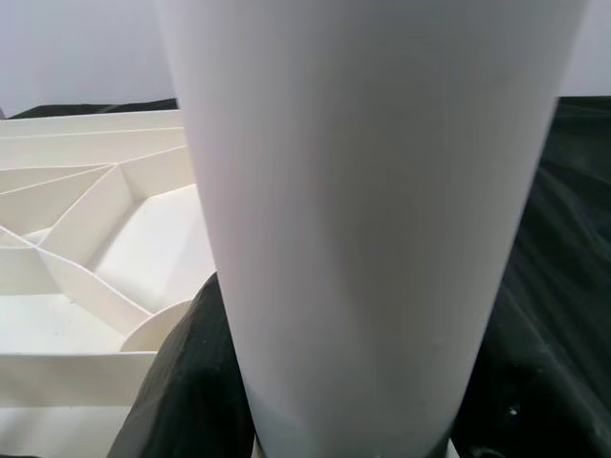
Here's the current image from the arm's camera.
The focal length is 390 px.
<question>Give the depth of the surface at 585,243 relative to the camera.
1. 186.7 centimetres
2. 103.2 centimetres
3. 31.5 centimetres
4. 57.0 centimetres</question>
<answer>3</answer>
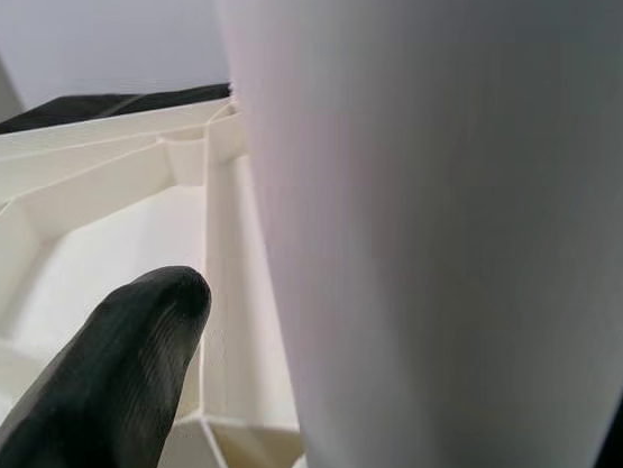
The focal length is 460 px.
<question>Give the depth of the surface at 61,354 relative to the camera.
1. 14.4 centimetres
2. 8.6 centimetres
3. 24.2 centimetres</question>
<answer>2</answer>
